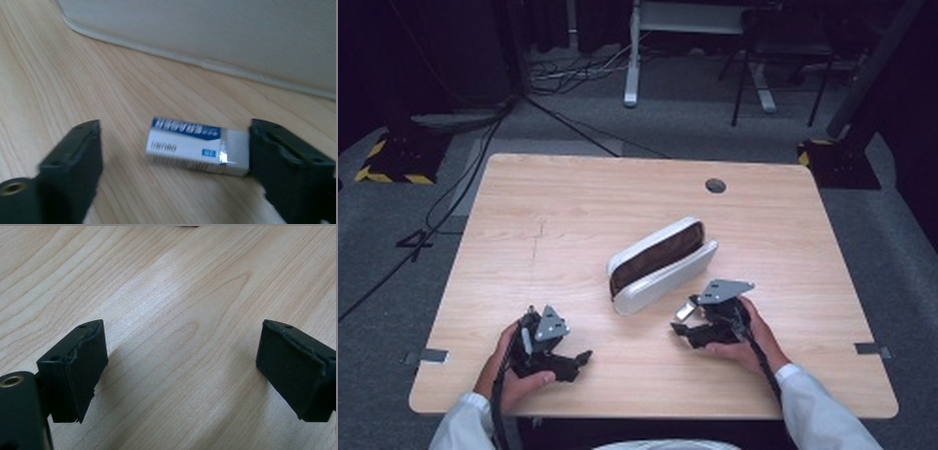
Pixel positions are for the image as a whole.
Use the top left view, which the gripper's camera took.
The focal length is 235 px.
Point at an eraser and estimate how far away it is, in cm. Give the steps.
Location: (198, 146)
Opposite edges: (147, 137), (249, 155)
Span in pixels = sqrt((249 - 147)**2 + (155 - 137)**2) = 104 px
Actual span ~ 4.0 cm
Distance from the camera = focal length * actual span / span in pixels = 235 * 4.0 / 104 = 9.0 cm
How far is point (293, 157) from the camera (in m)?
0.067
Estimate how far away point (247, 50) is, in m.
0.110
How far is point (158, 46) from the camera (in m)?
0.129
